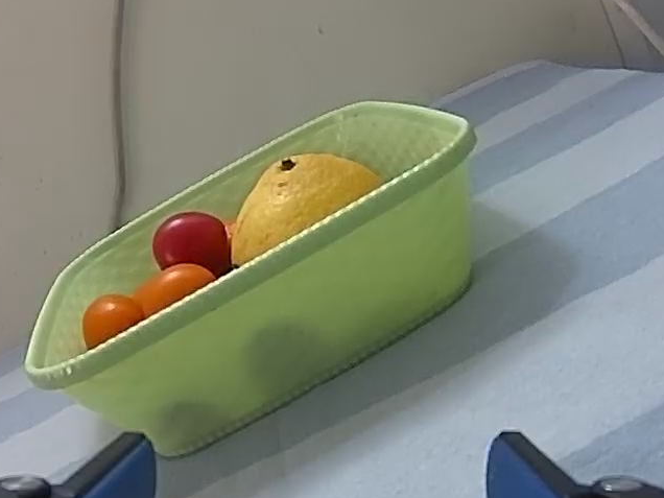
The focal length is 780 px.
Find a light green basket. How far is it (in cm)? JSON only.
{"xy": [304, 311], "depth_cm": 23.9}
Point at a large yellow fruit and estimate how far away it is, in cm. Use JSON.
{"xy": [304, 189], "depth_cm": 26.0}
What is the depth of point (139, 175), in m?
0.514
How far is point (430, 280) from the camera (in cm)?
25.2
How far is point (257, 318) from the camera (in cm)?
23.3
